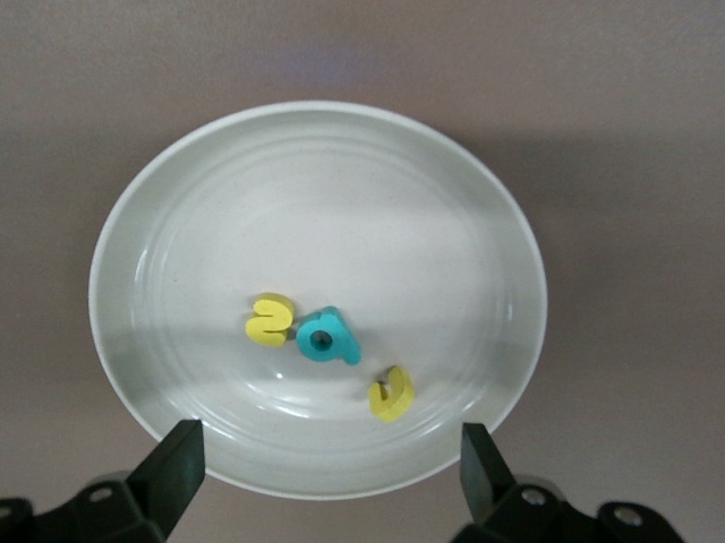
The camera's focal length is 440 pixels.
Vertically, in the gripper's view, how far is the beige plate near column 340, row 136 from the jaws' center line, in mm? 112 millimetres up
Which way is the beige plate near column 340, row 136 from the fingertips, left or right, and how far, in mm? 1 millimetre right
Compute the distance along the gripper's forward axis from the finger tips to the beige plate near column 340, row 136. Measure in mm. 22 millimetres
